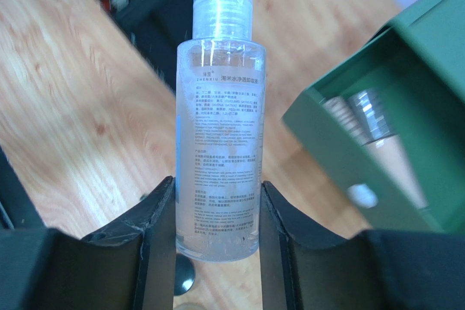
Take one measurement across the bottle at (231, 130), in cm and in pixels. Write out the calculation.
Actual span ≈ 3.9 cm
Edges: (176, 130), (263, 131)
Apparent span = √((263 − 176)² + (131 − 130)²) = 87 px
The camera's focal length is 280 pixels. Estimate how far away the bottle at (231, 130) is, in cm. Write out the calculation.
Distance from the camera = focal length × actual span / apparent span = 280 × 3.9 / 87 = 12.6 cm
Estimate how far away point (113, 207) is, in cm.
35.6
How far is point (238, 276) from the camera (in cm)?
35.7
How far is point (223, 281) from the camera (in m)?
0.352
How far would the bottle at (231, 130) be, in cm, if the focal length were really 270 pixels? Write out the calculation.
Distance from the camera = focal length × actual span / apparent span = 270 × 3.9 / 87 = 12.1 cm
